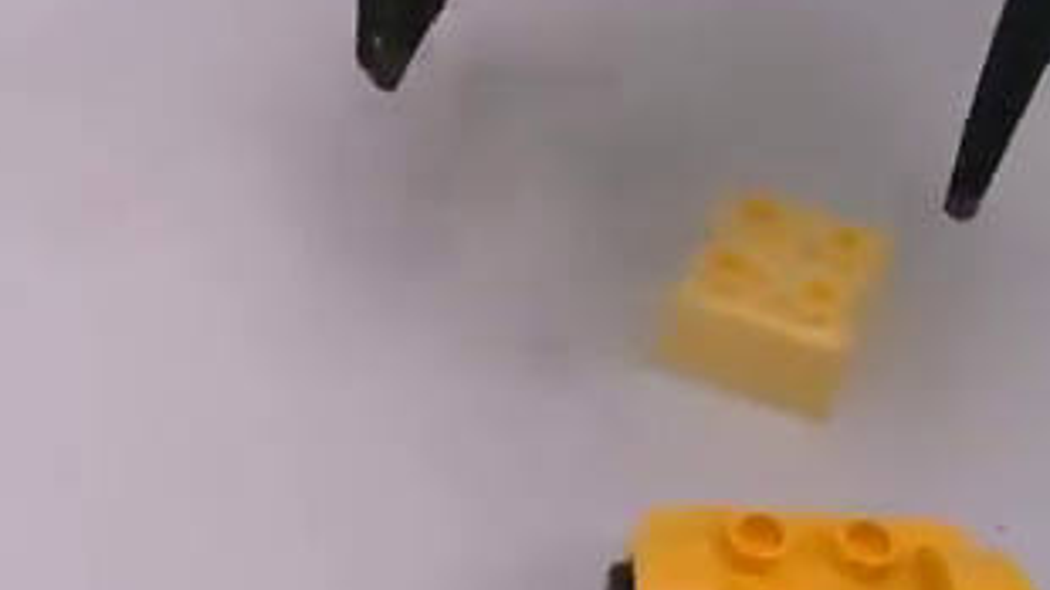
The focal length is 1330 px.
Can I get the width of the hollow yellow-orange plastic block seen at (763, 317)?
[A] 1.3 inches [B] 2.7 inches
A
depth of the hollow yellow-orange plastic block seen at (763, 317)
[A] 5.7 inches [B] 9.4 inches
B
